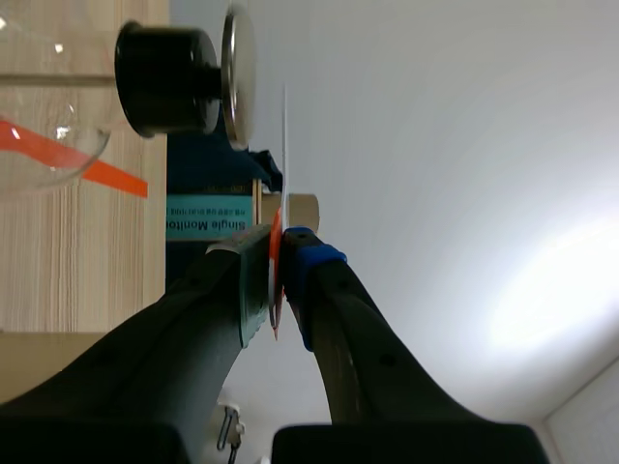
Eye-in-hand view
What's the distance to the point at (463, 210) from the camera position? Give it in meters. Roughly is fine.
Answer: 1.2
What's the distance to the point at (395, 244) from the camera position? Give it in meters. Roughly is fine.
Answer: 1.3
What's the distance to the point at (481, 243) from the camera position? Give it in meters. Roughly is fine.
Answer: 1.3
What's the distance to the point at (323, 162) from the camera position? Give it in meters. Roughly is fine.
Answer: 1.1
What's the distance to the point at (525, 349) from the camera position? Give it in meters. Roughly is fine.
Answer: 1.8
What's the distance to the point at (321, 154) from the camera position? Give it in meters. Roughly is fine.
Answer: 1.1
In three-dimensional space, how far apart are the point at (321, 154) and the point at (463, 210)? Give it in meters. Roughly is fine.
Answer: 0.5
